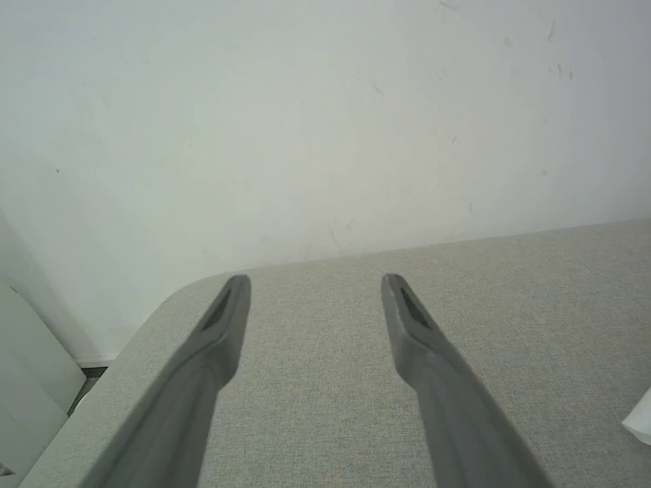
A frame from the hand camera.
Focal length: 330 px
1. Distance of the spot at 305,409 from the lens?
27.1 centimetres.
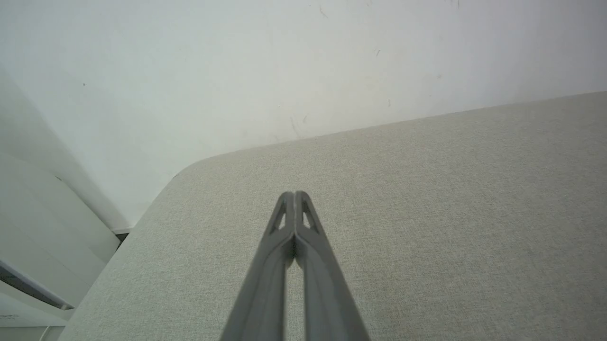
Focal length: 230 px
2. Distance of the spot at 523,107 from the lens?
40.6 centimetres.
